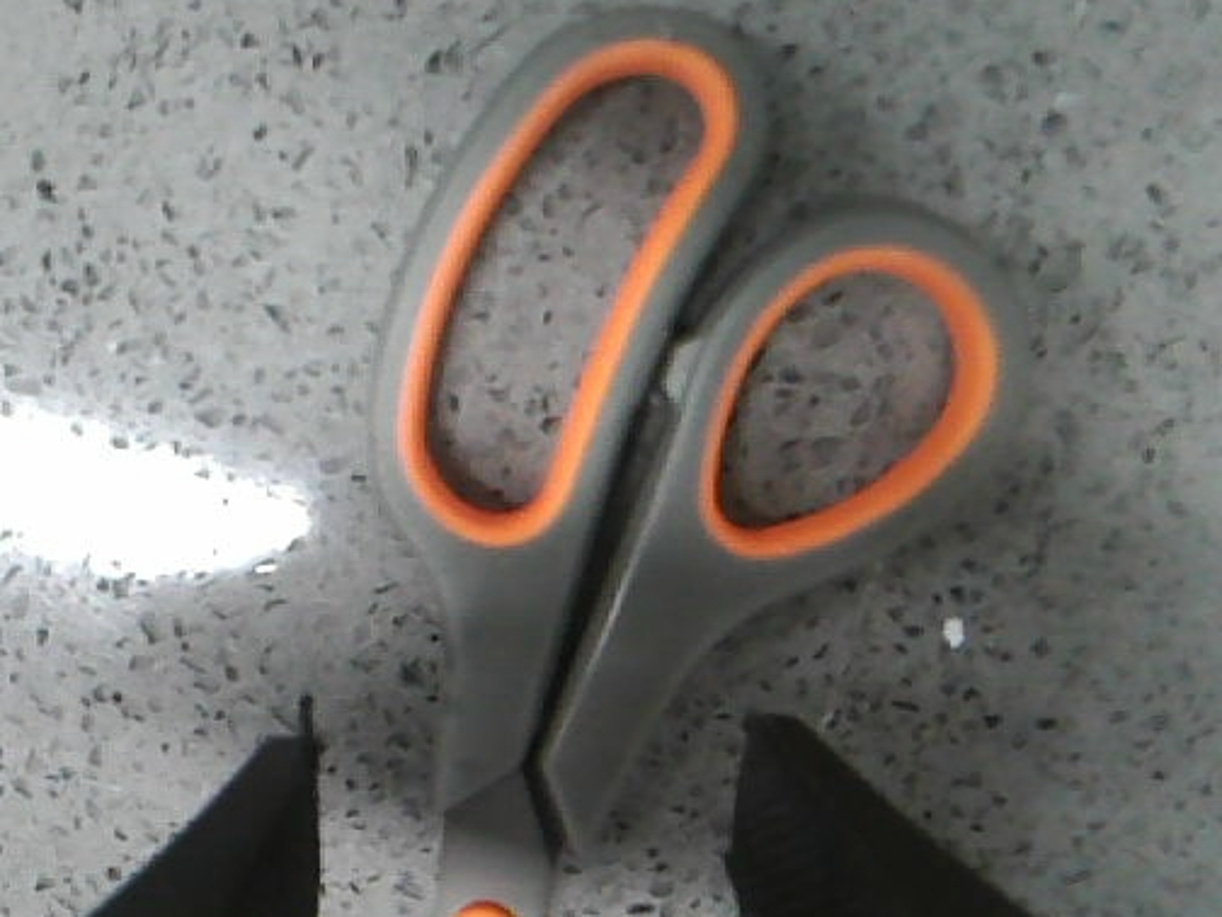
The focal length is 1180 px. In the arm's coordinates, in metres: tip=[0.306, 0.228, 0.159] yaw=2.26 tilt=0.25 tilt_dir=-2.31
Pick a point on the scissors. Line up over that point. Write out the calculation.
Scissors: pixel (549, 714)
Going straight down, the gripper lands at: (545, 710)
Offset right in the image ≈ 0.000 m
Offset up in the image ≈ -0.001 m
Image right, in the arm's axes = (cos(yaw), sin(yaw)) = (cos(2.26), sin(2.26)) = (-0.636, 0.772)
Image up, in the arm's axes = (-sin(yaw), cos(yaw)) = (-0.772, -0.636)
Move = offset right × image right + offset up × image up = 0.000 × (-0.636, 0.772) + (-0.001) × (-0.772, -0.636) = (0.001, 0.001) m
Target = tip + move = (0.306, 0.228) + (0.001, 0.001) = (0.307, 0.229) m
Length of the move = √(0.001² + 0.001²) = 0.001 m
Lined up before the move (within 0.02 m)? 0.001 < 0.02, so yes
